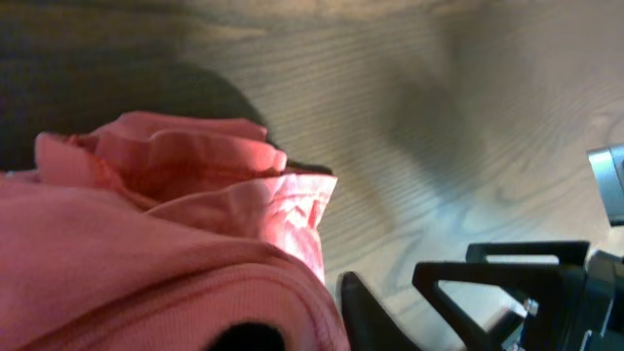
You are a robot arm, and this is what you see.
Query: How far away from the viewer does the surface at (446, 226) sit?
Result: 30 centimeters
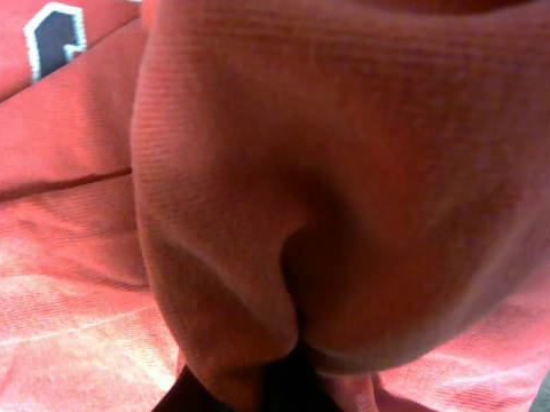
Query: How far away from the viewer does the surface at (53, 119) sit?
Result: 10 centimeters
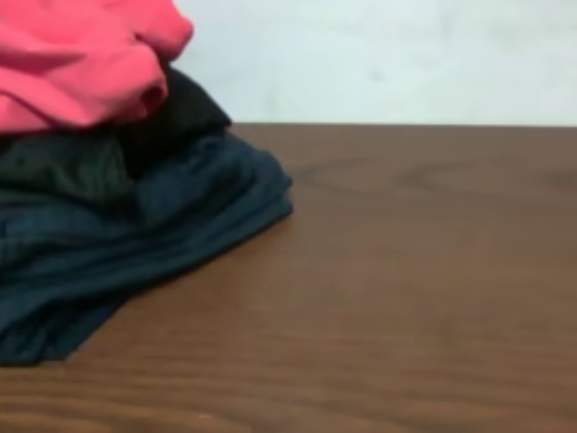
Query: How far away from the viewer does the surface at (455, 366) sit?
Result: 35 centimeters
